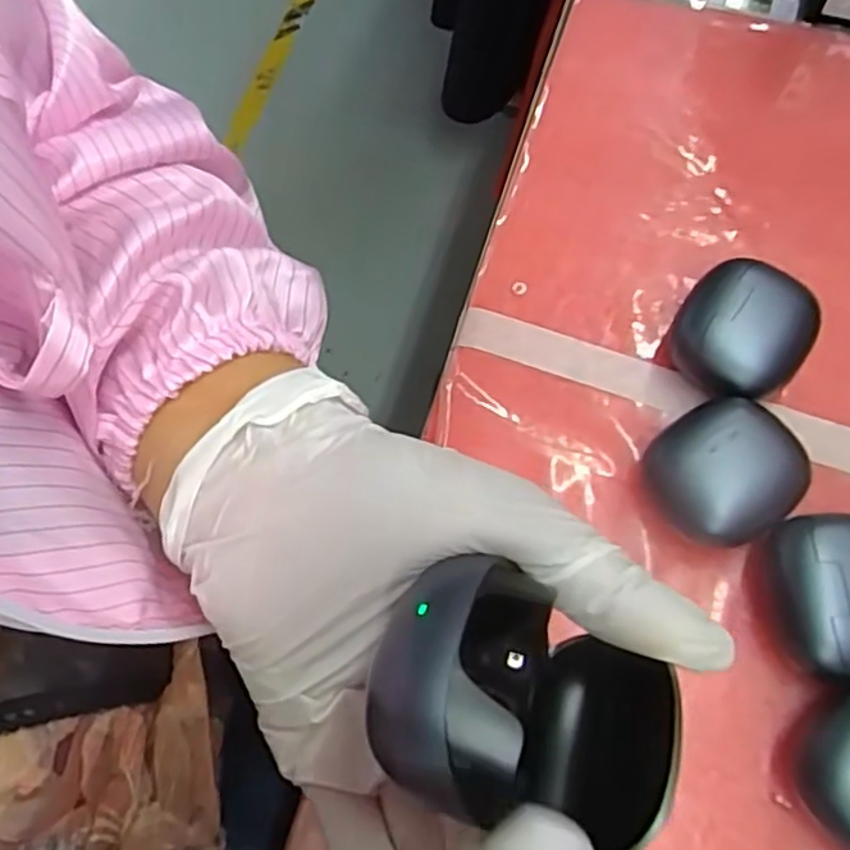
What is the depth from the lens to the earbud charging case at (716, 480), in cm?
28.7
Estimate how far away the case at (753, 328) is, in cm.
31.2
